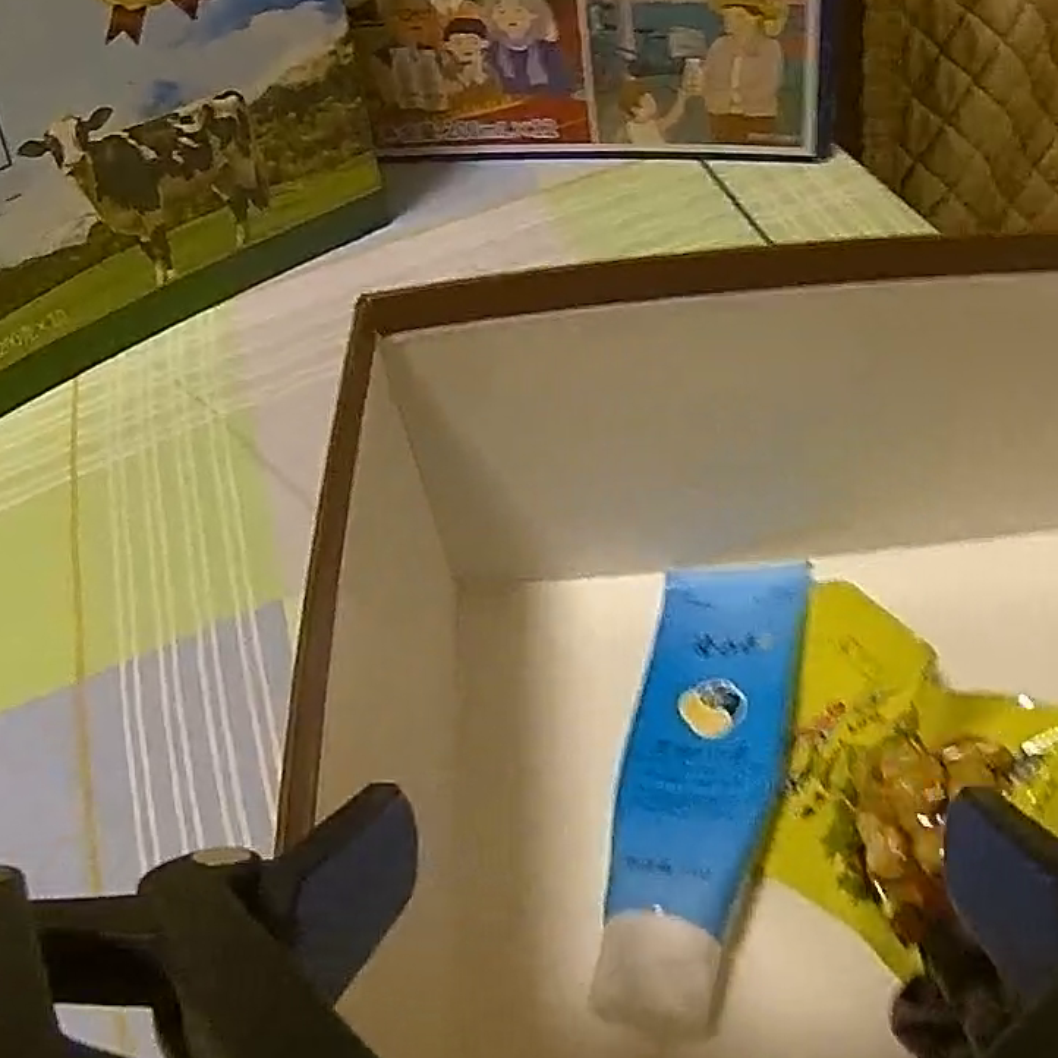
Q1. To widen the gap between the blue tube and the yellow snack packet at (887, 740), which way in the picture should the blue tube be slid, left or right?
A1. Left

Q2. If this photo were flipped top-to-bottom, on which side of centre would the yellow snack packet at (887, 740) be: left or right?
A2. Right

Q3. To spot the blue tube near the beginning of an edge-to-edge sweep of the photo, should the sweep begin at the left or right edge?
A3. Right

